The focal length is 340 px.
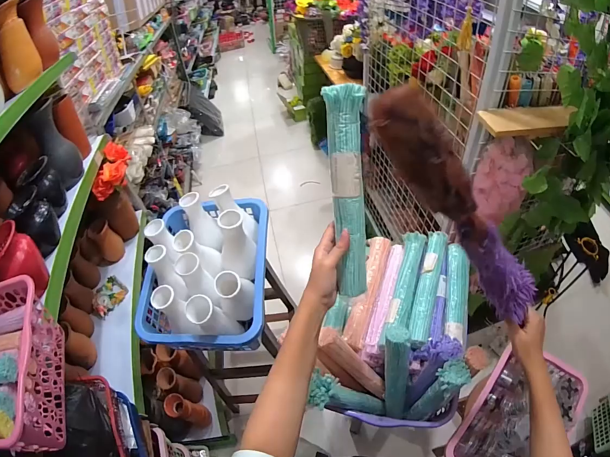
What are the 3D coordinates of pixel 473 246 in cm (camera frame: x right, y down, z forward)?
(19.7, 2.3, 35.8)

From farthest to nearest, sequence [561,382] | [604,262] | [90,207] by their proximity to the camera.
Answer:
[604,262] > [90,207] > [561,382]

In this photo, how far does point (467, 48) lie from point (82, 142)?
119.6 cm

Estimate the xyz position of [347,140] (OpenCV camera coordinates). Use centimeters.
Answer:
(5.4, -11.7, 42.8)

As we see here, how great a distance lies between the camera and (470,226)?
1.139 feet

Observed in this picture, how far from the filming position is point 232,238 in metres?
0.78

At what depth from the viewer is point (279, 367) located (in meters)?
0.42

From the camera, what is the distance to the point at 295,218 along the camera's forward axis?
224.1 centimetres

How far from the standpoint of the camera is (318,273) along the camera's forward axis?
455 millimetres

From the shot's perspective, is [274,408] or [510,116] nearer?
[274,408]

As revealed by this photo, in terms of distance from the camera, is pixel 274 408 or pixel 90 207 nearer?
pixel 274 408

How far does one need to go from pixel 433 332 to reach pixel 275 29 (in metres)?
3.93

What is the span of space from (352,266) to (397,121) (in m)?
0.24

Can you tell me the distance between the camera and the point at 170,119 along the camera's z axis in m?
2.09

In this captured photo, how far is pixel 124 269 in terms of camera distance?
1119 millimetres

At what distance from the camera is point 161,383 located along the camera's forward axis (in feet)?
3.59

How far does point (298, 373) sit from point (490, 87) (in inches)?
26.19

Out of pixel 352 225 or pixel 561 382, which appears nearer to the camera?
pixel 352 225

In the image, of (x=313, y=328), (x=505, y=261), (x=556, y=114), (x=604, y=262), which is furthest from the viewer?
(x=604, y=262)

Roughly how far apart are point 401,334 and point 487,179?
1.485 ft

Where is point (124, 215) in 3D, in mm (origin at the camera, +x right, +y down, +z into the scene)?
(-688, -44, 1135)

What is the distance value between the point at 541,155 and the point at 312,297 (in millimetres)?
656

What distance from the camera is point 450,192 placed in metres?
0.31
